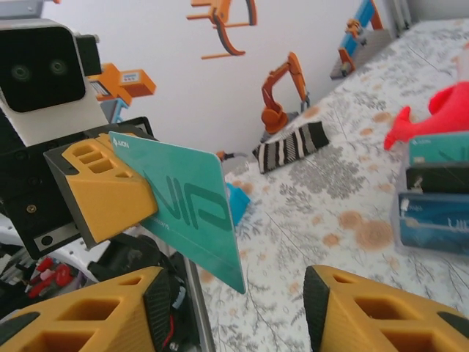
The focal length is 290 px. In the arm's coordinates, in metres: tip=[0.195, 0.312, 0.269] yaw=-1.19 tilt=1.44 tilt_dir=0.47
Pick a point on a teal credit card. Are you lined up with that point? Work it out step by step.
Teal credit card: pixel (193, 220)
Spot straight below the gripper: (237, 280)
Error right in the image: about -0.010 m
Error up in the image: about 0.020 m
Image right, in the arm's axes = (cos(yaw), sin(yaw)) = (cos(-1.19), sin(-1.19)) = (0.372, -0.928)
Image up, in the arm's axes = (-sin(yaw), cos(yaw)) = (0.928, 0.372)
Move = error right * image right + error up * image up = -0.010 * (0.372, -0.928) + 0.020 * (0.928, 0.372) = (0.015, 0.017) m
New position = tip + move = (0.195, 0.312) + (0.015, 0.017) = (0.210, 0.329) m
Distance to move = sqrt(0.015^2 + 0.017^2) = 0.023 m
Lined up (within 0.02 m)? 0.023 >= 0.02, so no
